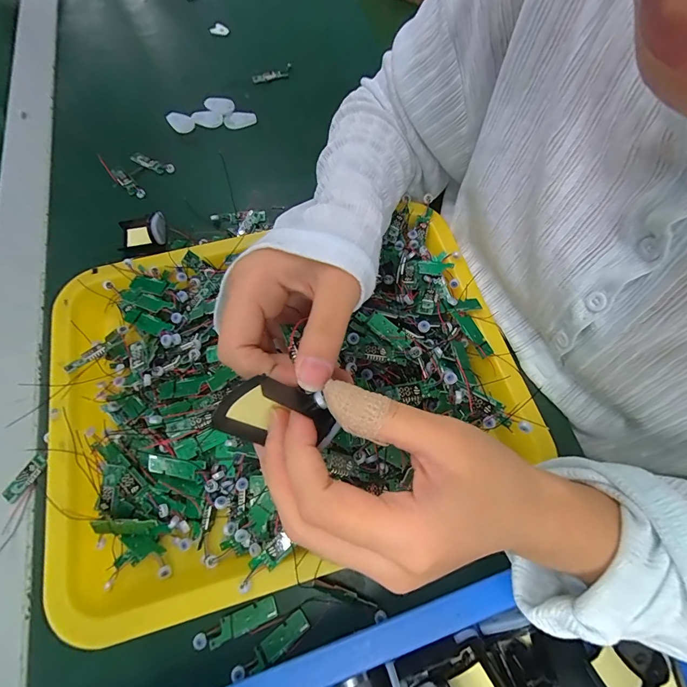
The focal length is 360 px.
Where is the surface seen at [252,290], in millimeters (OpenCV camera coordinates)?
(-39, -23, 157)

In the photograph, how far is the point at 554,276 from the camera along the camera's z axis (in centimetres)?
23.0

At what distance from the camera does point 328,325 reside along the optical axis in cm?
15.5

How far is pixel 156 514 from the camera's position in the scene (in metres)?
0.242

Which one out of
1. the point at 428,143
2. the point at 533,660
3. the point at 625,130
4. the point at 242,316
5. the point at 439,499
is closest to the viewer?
the point at 439,499

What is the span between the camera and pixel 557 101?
206mm

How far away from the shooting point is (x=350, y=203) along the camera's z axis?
0.202 metres

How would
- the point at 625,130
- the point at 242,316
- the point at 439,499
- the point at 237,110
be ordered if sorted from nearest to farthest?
the point at 439,499, the point at 242,316, the point at 625,130, the point at 237,110

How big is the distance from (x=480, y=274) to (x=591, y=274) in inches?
4.43

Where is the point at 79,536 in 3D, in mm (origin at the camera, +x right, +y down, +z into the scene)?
(-171, 125, 235)

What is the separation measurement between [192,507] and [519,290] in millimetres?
278

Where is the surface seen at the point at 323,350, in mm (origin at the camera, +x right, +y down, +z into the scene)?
(-9, 3, 153)

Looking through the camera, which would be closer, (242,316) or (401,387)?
(242,316)

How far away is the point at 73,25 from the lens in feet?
1.638

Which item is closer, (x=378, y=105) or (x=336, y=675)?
(x=336, y=675)

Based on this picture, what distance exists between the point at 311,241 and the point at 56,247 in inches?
12.03

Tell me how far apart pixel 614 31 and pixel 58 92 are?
1.878 ft

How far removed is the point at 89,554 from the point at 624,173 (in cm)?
38.4

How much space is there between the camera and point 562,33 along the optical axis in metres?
0.191

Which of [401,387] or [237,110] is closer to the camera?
[401,387]

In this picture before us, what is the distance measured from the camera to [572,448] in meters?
0.286

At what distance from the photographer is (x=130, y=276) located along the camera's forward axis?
29.8 centimetres

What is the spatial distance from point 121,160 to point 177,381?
0.289m
